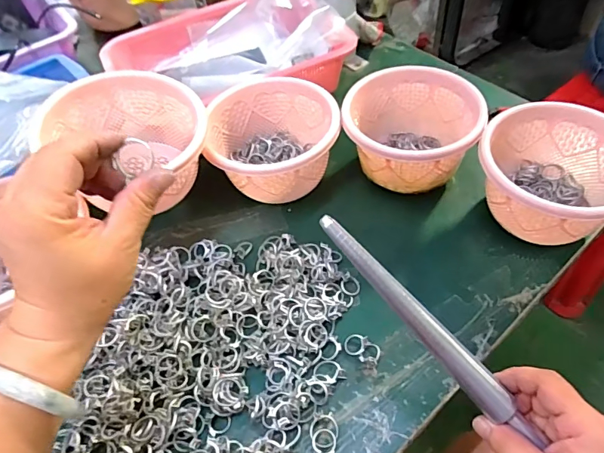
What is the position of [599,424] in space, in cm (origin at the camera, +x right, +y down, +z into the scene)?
(17.8, 11.8, 24.3)

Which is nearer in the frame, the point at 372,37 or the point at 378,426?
the point at 378,426

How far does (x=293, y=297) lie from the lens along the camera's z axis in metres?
0.408

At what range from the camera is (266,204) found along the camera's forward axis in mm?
500

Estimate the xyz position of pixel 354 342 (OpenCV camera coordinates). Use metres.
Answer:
(0.048, 0.105, 0.386)

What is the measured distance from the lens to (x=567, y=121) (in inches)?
16.65

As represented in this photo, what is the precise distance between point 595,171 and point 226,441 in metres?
0.435

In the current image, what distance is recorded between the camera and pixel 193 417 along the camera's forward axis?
1.173 feet

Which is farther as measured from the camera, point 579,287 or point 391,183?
point 579,287

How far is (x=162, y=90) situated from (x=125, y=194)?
237 millimetres

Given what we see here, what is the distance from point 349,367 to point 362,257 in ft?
0.435

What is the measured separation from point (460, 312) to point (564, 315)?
2.888 feet

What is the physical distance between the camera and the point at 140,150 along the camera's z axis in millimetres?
493

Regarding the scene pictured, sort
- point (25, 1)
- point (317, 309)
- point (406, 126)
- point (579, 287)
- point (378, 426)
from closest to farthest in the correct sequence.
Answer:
point (378, 426), point (317, 309), point (406, 126), point (25, 1), point (579, 287)

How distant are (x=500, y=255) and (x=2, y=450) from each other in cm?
40.8

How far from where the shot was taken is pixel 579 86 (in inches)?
37.00

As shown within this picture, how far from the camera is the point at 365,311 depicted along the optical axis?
406 mm

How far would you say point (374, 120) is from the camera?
520 millimetres

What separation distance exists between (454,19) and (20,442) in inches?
68.23

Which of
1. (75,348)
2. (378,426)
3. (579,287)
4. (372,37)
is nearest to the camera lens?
(75,348)

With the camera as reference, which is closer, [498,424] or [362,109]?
[498,424]

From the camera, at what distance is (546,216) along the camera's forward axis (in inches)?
14.46

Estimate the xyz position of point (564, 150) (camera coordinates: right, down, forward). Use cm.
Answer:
(28.2, -8.2, 44.1)
